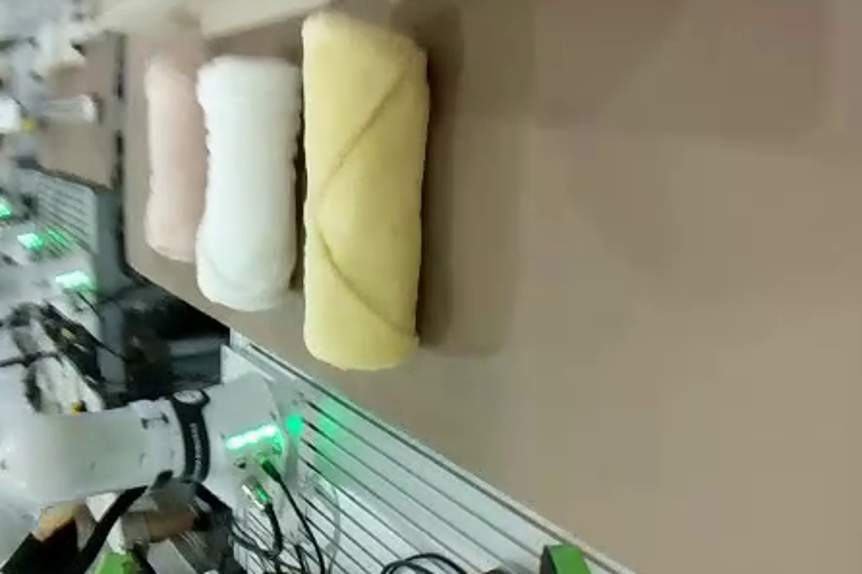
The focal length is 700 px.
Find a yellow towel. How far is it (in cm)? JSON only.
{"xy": [364, 72], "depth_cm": 37.9}
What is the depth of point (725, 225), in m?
0.277
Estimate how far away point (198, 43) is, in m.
0.706
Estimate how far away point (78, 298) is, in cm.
178.4
